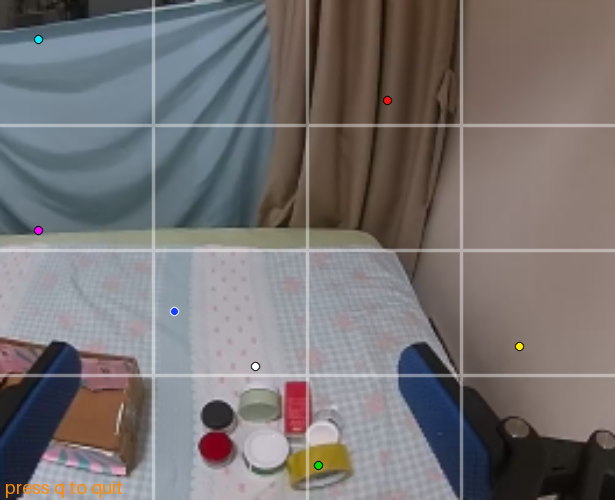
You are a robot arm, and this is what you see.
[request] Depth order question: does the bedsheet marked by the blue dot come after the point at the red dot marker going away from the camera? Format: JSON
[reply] {"estimate": false}
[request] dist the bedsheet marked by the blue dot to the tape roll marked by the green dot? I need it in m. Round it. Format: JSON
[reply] {"estimate_m": 0.46}
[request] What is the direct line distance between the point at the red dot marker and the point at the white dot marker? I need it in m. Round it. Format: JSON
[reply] {"estimate_m": 0.77}
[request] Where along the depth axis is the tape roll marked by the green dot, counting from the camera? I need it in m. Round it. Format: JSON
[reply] {"estimate_m": 0.45}
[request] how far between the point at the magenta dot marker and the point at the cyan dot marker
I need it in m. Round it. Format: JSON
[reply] {"estimate_m": 0.64}
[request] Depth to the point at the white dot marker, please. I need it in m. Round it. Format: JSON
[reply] {"estimate_m": 0.68}
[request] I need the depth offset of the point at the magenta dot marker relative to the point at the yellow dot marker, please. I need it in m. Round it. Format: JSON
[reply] {"estimate_m": 0.29}
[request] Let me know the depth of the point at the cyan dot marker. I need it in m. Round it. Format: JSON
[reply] {"estimate_m": 0.76}
